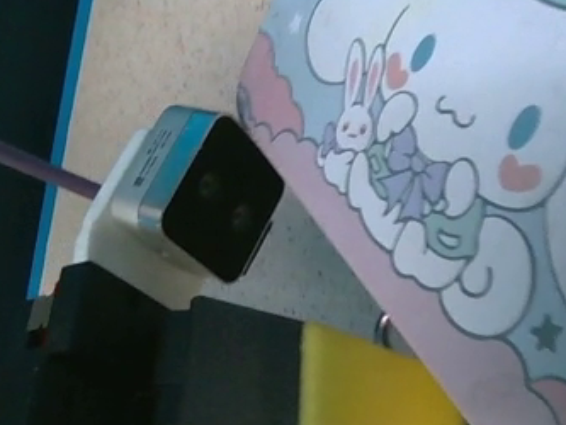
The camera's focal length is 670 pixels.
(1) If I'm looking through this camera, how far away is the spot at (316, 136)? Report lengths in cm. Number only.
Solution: 16
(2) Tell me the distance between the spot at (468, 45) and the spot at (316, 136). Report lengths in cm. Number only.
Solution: 5
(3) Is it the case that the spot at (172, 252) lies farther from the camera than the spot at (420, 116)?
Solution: yes
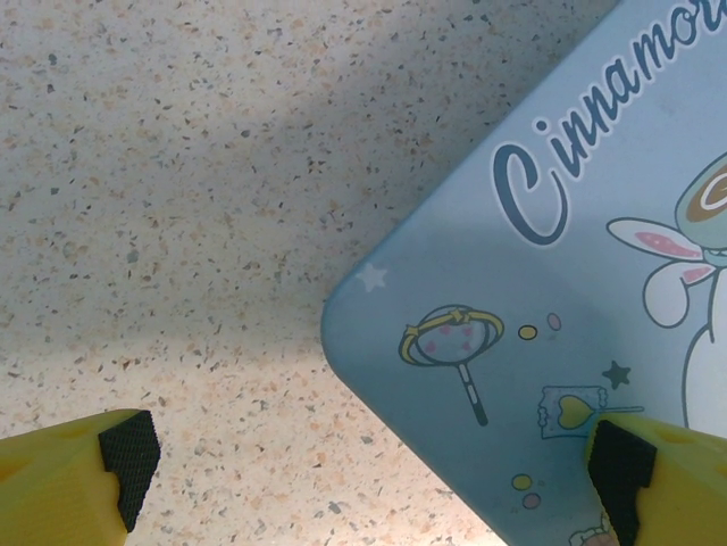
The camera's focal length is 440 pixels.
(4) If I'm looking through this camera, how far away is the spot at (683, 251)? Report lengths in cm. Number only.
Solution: 10
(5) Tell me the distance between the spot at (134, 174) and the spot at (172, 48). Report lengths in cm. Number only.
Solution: 5
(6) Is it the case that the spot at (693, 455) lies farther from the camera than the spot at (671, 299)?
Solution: no
